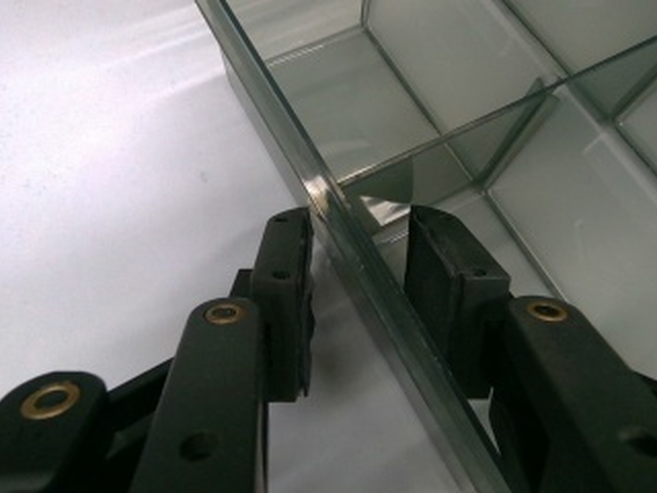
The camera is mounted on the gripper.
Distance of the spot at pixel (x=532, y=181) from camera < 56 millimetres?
no
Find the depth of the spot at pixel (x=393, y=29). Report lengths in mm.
129
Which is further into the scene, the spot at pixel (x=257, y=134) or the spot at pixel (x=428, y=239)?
spot at pixel (x=257, y=134)
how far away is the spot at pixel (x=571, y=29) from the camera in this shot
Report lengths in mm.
131
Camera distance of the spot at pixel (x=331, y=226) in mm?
75
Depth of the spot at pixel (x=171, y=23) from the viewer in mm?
139
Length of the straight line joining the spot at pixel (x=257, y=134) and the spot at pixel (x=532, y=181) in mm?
73
